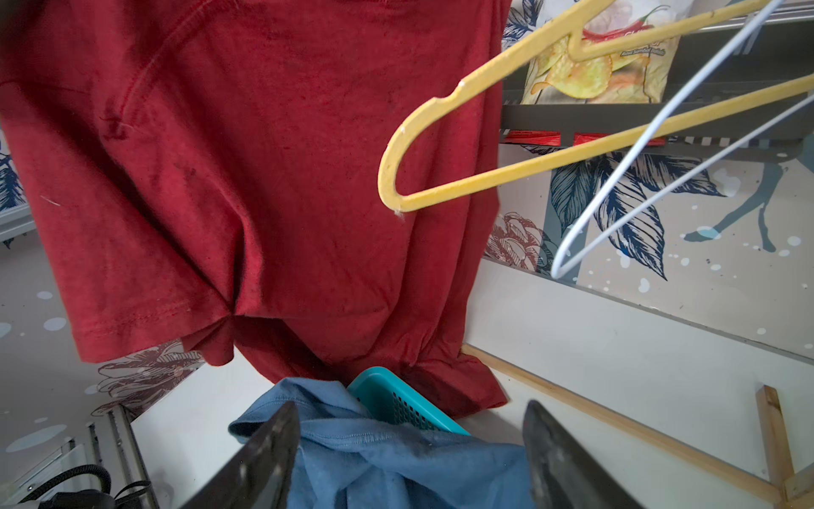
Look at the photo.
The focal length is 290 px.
1. Along the approach direction, how far is the dark red t-shirt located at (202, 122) past the fingertips in cm? Tell me briefly.
18.0 cm more.
2. How far should the fingers shift up or down, in the wrist frame, to be in line with the dark red t-shirt in cm? Tell me briefly.
Estimate: 7.2 cm up.
3. Lateral offset, tool tip to the dark red t-shirt in cm? Tell me briefly.
16.6 cm left, approximately.
